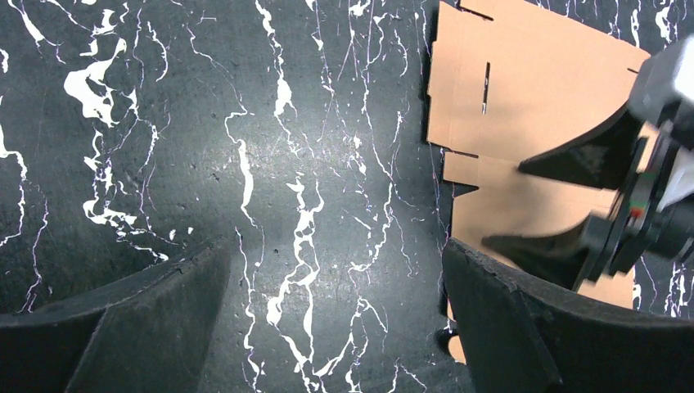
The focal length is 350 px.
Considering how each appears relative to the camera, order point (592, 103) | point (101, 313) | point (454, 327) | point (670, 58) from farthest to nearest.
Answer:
point (592, 103), point (454, 327), point (670, 58), point (101, 313)

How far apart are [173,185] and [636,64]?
0.510m

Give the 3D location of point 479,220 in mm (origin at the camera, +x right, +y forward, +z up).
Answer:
(129, 330, -19)

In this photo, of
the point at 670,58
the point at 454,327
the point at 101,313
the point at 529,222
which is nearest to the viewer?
the point at 101,313

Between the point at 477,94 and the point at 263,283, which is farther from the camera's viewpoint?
the point at 477,94

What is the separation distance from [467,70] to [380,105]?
0.324ft

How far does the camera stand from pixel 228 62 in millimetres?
255

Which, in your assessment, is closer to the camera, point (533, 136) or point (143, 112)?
point (143, 112)

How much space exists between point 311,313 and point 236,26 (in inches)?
8.78

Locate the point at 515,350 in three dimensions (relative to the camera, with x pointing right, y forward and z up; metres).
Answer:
(0.044, 0.088, -0.038)

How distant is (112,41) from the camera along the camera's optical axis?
230mm

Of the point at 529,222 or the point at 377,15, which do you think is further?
the point at 529,222

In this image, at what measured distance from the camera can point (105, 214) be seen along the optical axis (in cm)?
22.9

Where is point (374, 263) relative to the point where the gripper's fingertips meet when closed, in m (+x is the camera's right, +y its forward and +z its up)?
(0.030, 0.145, -0.035)

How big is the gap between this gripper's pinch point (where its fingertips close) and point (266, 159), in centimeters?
13.5

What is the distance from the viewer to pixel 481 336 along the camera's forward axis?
10.8 cm

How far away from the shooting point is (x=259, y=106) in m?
0.263

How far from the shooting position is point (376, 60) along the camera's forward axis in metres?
0.296

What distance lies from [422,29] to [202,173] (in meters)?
0.223

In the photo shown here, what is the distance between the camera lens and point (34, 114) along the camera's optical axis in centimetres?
21.6

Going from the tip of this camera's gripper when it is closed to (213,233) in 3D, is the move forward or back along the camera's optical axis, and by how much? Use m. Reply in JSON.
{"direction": "forward", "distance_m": 0.103}

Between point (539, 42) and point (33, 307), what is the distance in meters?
0.476

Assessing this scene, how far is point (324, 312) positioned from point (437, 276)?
0.107m

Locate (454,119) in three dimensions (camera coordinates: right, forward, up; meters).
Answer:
(0.104, 0.321, 0.073)

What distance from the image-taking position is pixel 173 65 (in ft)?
0.797

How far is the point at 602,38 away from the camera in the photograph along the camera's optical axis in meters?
0.388

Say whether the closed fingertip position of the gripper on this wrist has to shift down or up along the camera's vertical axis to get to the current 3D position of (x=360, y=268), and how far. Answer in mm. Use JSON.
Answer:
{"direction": "down", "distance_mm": 38}
